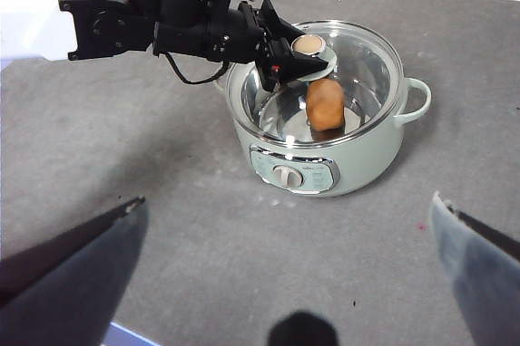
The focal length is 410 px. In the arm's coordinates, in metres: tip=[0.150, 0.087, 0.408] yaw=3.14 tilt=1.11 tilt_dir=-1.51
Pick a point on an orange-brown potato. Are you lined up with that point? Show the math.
Orange-brown potato: pixel (325, 106)
Going straight down, the gripper lands: below the picture
Gap right in the picture ~ 0.004 m
Gap up in the picture ~ 0.331 m
Picture right, in the arm's axes = (cos(yaw), sin(yaw)) = (cos(3.14), sin(3.14)) = (-1.000, 0.002)
Picture up, in the arm's axes = (-sin(yaw), cos(yaw)) = (-0.002, -1.000)
Move = gap right * picture right + gap up * picture up = 0.004 * (-1.000, 0.002) + 0.331 * (-0.002, -1.000) = (-0.005, -0.331) m
Goal = tip + move = (0.150, 0.087) + (-0.005, -0.331) = (0.145, -0.244) m
Distance to move = sqrt((-0.005)**2 + (-0.331)**2) = 0.331 m
Lined up (within 0.02 m)? 0.331 >= 0.02, so no
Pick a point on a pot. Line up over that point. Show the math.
Pot: pixel (364, 158)
Going straight down, the gripper lands: below the picture
Gap right in the picture ~ 0.050 m
Gap up in the picture ~ 0.247 m
Picture right, in the arm's axes = (cos(yaw), sin(yaw)) = (cos(3.14), sin(3.14)) = (-1.000, 0.002)
Picture up, in the arm's axes = (-sin(yaw), cos(yaw)) = (-0.002, -1.000)
Move = gap right * picture right + gap up * picture up = 0.050 * (-1.000, 0.002) + 0.247 * (-0.002, -1.000) = (-0.050, -0.247) m
Goal = tip + move = (0.150, 0.087) + (-0.050, -0.247) = (0.100, -0.160) m
Distance to move = sqrt((-0.050)**2 + (-0.247)**2) = 0.252 m
Already lined up (within 0.02 m)? 0.252 >= 0.02, so no
